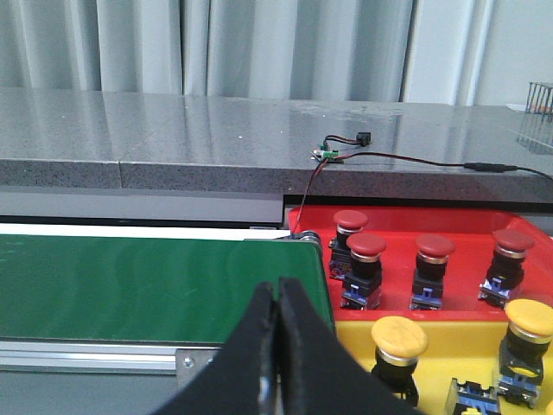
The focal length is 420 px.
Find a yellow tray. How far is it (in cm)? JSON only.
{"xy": [463, 347], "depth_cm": 38.0}
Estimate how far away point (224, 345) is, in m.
0.081
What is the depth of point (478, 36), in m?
1.073
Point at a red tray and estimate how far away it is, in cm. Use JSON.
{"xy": [469, 226], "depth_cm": 60.8}
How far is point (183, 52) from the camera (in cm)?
111.6
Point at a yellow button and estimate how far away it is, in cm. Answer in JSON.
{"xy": [398, 336], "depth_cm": 29.0}
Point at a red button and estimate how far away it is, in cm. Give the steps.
Position in the image: (364, 244)
Opposite edges: (346, 241), (385, 247)
Size in the image = sqrt((385 - 346)^2 + (247 - 241)^2) = 39 px
True size: about 3.6 cm
Distance = focal length * true size / size in the image = 420 * 3.6 / 39 = 38.8 cm
